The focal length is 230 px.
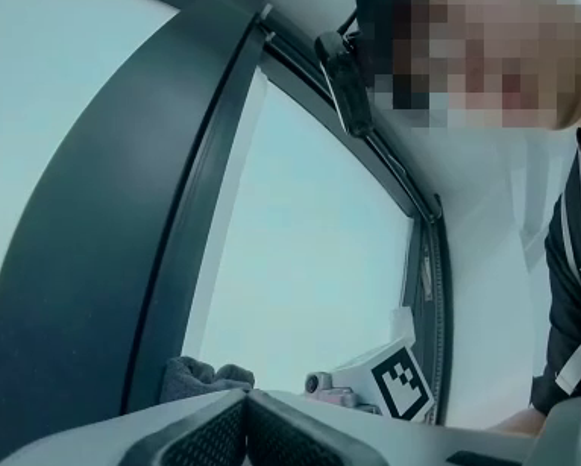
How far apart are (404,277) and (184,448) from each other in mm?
893

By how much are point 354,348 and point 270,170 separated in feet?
1.63

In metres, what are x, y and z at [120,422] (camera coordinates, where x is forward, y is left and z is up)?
(0.047, 0.057, -0.064)

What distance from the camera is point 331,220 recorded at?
55.2cm

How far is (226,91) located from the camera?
23.1 centimetres

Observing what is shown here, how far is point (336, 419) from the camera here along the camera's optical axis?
0.224 ft

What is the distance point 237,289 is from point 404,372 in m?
0.28

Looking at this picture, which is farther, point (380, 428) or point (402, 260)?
point (402, 260)

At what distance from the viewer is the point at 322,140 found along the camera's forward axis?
22.19 inches

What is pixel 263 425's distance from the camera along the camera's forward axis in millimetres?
74

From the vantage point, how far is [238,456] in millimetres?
73

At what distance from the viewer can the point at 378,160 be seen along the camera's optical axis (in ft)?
2.12

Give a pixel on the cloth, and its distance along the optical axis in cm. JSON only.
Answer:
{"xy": [200, 378], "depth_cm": 12.2}

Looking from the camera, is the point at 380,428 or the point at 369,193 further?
the point at 369,193

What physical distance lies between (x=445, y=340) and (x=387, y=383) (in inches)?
28.41

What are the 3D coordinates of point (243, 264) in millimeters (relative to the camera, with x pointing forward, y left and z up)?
(377, 78, -53)

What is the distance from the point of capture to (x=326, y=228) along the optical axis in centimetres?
53.7

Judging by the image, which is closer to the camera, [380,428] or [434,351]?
[380,428]
